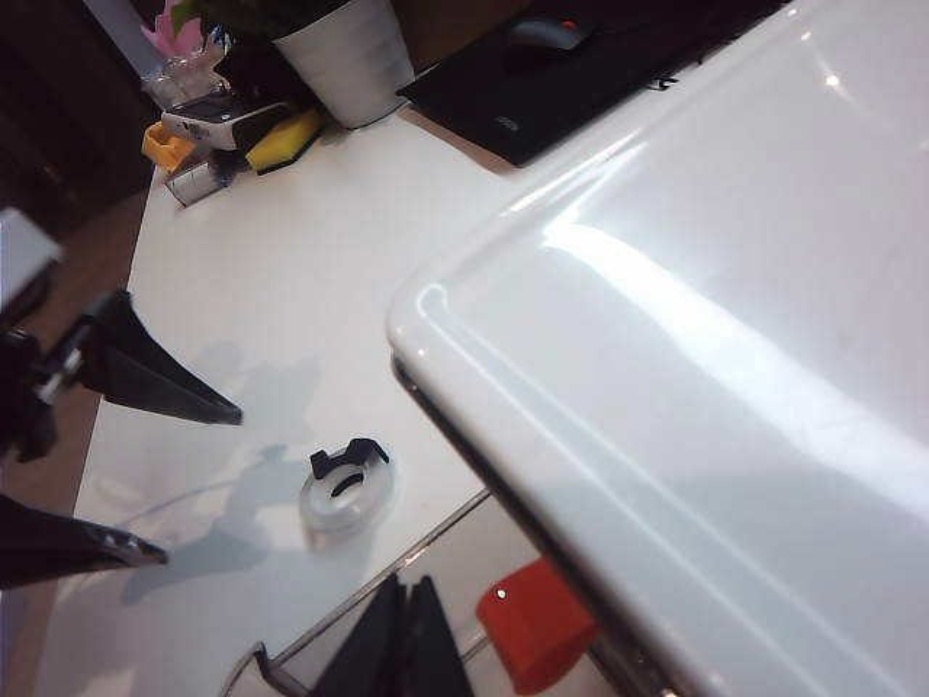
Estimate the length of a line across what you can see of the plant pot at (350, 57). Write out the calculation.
Physical span ~ 13.4 cm
Edges: (310, 88), (403, 39)
Span in pixels = sqrt((403 - 310)**2 + (88 - 39)**2) = 105 px
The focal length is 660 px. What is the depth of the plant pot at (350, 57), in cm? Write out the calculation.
Distance from the camera = focal length * physical span / span in pixels = 660 * 13.4 / 105 = 84.2 cm
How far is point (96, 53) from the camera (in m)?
2.041
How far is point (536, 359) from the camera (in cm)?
10.6
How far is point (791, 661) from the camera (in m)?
0.060
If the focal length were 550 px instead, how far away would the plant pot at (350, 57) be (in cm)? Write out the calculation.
Distance from the camera = focal length * physical span / span in pixels = 550 * 13.4 / 105 = 70.2 cm
